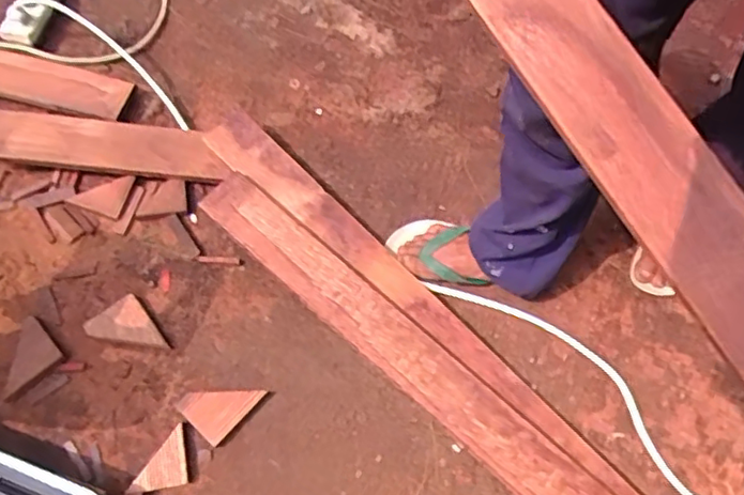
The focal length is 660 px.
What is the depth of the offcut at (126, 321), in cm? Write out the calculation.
Edges: (83, 329), (159, 329)
Real span ≈ 11.3 cm
Span in the image = 159 - 83 = 76 px
Depth = focal length × real span / span in the image = 660 × 11.3 / 76 = 98.1 cm
